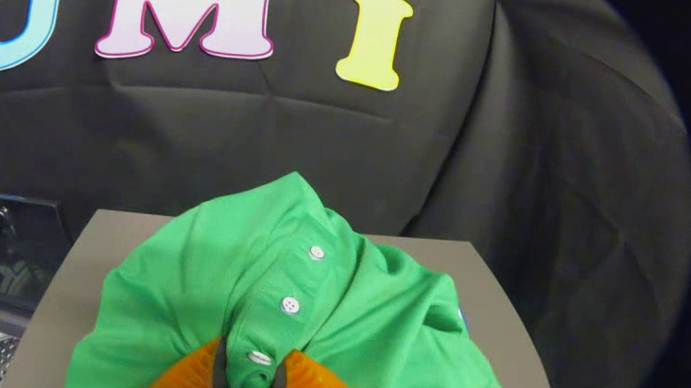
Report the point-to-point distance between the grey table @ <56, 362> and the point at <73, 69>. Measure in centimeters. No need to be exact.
62 centimetres
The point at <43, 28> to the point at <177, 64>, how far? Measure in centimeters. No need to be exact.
33 centimetres
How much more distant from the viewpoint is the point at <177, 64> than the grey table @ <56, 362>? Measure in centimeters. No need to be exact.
40 centimetres
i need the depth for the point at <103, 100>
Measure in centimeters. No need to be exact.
45 centimetres
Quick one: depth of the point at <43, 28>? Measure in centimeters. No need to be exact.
30 centimetres
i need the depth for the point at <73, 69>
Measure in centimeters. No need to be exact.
38 centimetres
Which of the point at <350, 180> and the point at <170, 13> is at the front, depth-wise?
The point at <170, 13>
